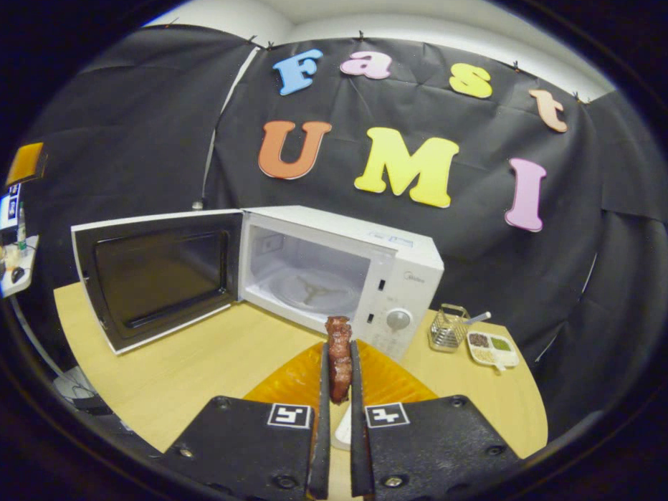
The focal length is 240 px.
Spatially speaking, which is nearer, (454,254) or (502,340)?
(502,340)

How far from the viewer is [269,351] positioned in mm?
395

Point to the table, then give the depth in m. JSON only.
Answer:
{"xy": [178, 376], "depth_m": 0.259}

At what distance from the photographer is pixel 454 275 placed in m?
0.762

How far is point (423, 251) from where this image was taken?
41.6 cm

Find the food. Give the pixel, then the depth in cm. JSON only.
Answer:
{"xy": [339, 355], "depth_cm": 11.8}

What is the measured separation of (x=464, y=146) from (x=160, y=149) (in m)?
1.330

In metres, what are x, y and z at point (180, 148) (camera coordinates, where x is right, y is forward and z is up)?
(-0.734, 0.815, 0.562)

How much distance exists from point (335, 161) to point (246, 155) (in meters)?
0.398

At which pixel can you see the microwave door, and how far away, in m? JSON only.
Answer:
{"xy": [157, 280], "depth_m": 0.335}

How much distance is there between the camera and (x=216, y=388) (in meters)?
0.267

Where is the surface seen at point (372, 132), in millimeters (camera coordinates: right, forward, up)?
(152, 785, 529)

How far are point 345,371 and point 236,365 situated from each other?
33.2cm

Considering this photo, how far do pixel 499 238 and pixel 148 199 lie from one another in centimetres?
149.8

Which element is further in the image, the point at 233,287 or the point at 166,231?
the point at 233,287

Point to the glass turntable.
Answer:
(307, 291)

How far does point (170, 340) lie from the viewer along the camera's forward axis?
33.7 cm

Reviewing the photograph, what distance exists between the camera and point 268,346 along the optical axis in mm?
410

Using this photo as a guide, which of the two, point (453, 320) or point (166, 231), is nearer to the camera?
point (166, 231)

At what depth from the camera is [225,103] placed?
2.656 feet

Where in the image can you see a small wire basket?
(448, 329)

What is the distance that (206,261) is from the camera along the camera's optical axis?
433 mm
